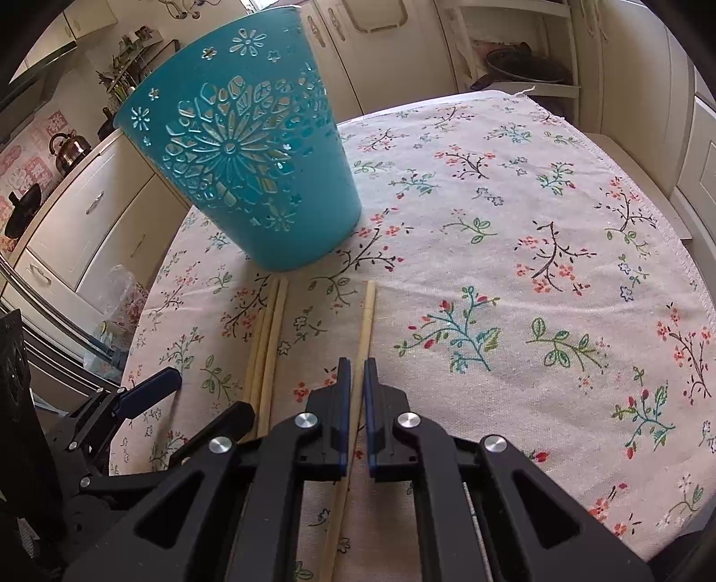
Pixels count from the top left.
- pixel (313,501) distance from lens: 0.102 metres
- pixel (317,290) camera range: 0.175 metres
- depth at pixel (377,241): 0.181 metres
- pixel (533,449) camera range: 0.084 metres
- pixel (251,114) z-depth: 0.102 metres
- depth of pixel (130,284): 0.749 metres
